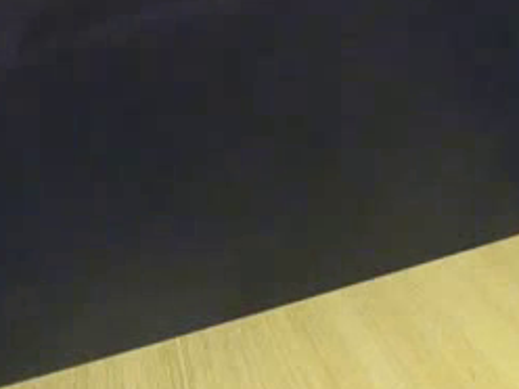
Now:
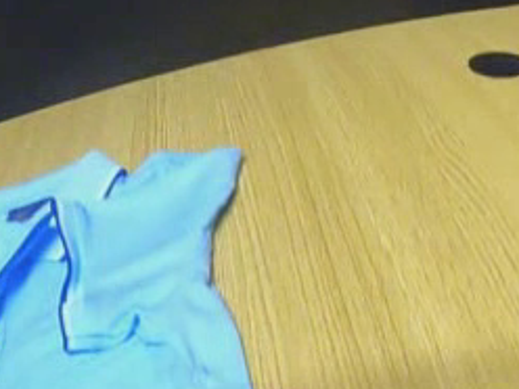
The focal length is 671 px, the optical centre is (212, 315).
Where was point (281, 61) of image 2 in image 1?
[321, 315]
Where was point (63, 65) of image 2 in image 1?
[66, 321]
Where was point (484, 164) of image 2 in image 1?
out of view
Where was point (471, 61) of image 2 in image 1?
out of view
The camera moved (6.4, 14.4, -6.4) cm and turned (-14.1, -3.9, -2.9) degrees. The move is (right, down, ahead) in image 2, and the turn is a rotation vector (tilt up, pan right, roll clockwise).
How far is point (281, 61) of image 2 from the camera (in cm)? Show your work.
Match in image 1: (321, 315)
Lens distortion: too large to triangulate
Depth by eye: about 58.9 cm
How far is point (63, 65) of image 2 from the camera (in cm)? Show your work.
Match in image 1: (66, 321)
Lens distortion: too large to triangulate
Depth by eye: about 60.9 cm
